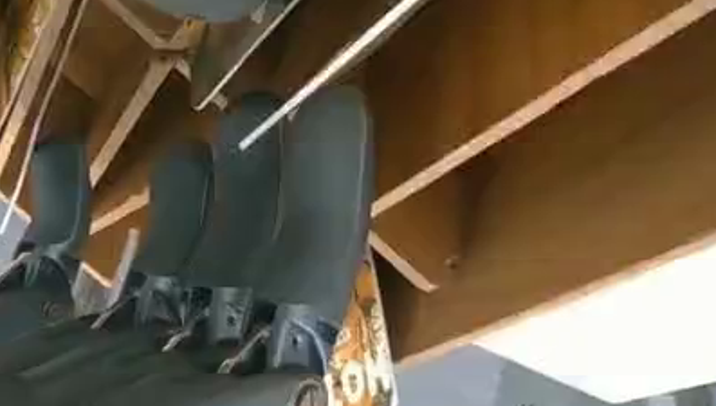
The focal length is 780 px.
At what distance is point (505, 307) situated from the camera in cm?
17.6

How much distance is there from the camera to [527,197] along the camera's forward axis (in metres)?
0.19

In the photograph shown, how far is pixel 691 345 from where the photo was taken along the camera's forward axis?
0.48 metres

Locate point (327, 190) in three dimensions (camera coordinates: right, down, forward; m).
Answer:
(-0.006, -0.002, 0.154)

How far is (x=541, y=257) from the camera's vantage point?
0.569ft

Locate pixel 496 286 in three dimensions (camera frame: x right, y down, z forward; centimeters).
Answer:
(3.0, 1.9, 18.1)

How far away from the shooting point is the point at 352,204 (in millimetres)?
155

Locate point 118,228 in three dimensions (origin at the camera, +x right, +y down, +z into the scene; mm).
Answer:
(-80, 8, 251)

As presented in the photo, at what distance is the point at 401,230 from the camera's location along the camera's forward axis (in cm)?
18.9

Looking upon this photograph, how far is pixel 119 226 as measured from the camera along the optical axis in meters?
0.25

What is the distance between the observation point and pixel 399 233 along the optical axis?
18.9cm

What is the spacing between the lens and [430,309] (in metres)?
0.20

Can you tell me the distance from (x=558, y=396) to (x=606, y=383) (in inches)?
33.17
